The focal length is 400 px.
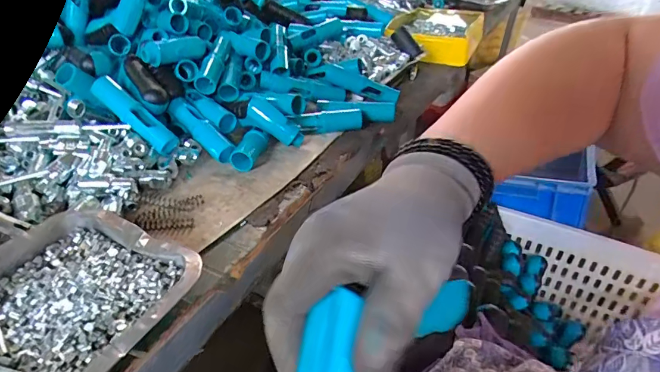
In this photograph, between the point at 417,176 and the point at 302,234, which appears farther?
the point at 417,176

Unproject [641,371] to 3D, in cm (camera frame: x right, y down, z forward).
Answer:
(13.9, 8.2, 17.9)

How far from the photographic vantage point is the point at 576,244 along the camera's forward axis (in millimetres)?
871

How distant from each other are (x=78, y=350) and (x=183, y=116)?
343mm

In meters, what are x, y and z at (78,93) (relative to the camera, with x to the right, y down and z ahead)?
(-0.329, -0.121, 0.524)

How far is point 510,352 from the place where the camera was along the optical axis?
1.411ft

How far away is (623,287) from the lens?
859 millimetres

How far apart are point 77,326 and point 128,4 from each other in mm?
526

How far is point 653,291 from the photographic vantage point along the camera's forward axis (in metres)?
0.827

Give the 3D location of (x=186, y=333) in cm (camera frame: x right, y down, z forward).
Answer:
(-13.4, 13.7, 37.4)

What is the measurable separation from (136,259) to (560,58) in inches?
15.20

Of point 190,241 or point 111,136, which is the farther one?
point 111,136

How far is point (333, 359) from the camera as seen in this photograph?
182mm

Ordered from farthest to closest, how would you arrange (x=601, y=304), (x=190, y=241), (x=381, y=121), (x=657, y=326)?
(x=601, y=304) > (x=381, y=121) > (x=190, y=241) > (x=657, y=326)

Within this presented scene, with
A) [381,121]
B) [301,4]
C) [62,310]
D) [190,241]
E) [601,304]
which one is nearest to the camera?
[62,310]

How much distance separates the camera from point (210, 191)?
0.484 metres

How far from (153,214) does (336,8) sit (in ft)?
2.714

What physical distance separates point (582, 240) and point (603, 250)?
41 millimetres

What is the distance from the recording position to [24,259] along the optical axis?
369 mm

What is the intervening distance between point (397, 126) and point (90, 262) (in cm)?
46.9

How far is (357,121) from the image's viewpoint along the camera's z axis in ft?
2.040

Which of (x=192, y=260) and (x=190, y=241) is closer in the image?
(x=192, y=260)

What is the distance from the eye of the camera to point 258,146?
0.531m
